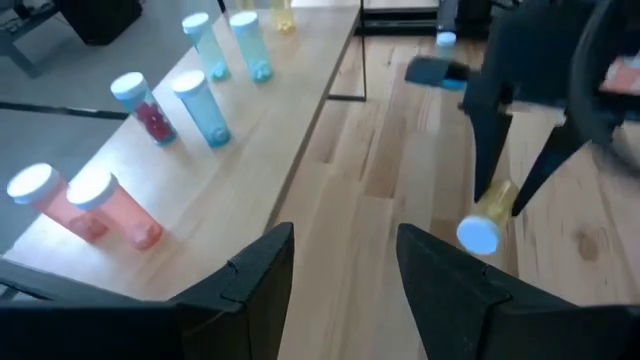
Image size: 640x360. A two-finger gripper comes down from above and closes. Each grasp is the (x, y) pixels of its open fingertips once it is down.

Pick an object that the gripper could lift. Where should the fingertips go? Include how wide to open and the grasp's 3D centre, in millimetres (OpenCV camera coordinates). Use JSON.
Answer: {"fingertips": [[178, 124], [231, 99]], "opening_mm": 47, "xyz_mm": [-95, -58, 263]}

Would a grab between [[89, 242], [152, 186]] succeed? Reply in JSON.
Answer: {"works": true}

